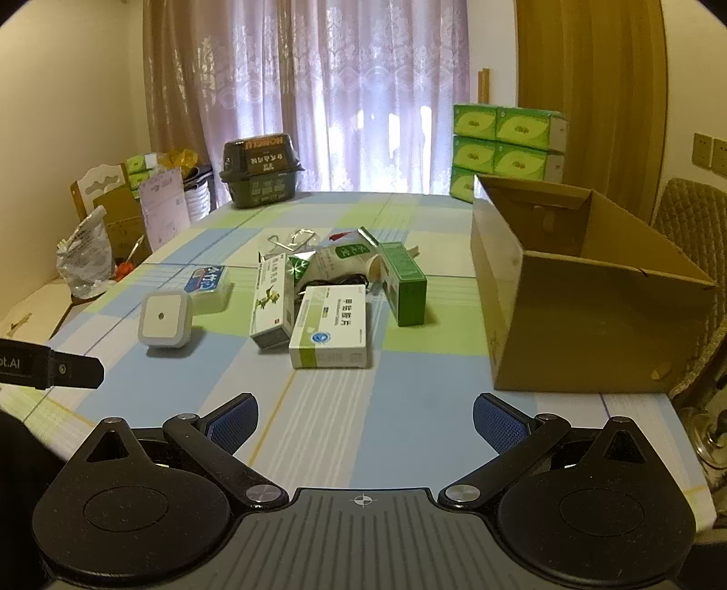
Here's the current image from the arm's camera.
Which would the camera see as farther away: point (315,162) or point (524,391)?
Point (315,162) is the more distant one.
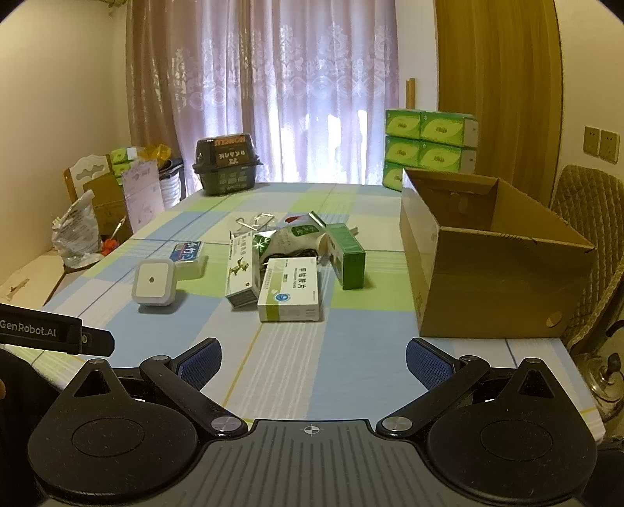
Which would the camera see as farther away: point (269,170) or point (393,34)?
Point (269,170) is the more distant one.
